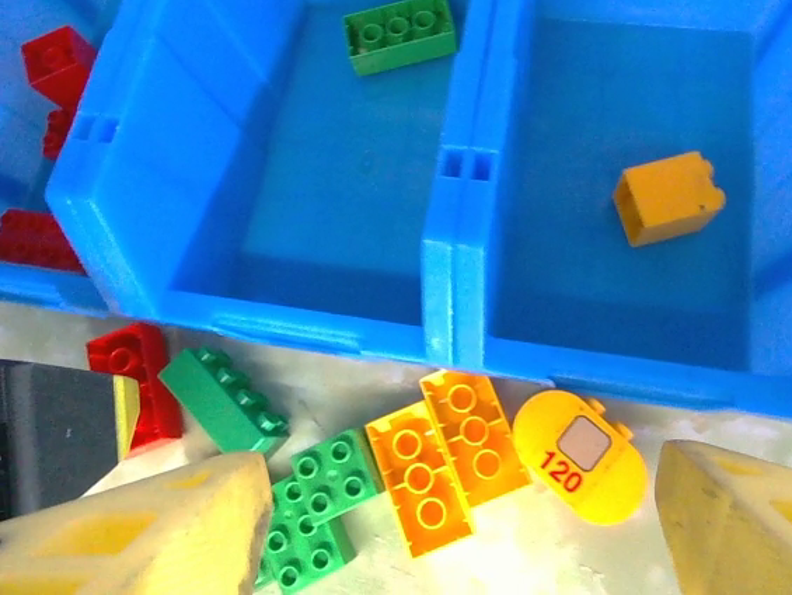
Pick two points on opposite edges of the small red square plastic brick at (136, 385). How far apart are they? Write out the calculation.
True span ≈ 6.2 cm
Edges: (120, 331), (153, 441)
Span in pixels = sqrt((153 - 120)^2 + (441 - 331)^2) = 115 px
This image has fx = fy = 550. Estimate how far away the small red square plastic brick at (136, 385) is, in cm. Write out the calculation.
Distance = focal length * true span / span in pixels = 550 * 6.2 / 115 = 29.7 cm
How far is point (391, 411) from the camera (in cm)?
28.3
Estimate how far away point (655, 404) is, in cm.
25.0
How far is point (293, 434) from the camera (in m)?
0.285
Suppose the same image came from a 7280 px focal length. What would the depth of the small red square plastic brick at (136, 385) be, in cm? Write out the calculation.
Distance = focal length * true span / span in pixels = 7280 * 6.2 / 115 = 392.5 cm
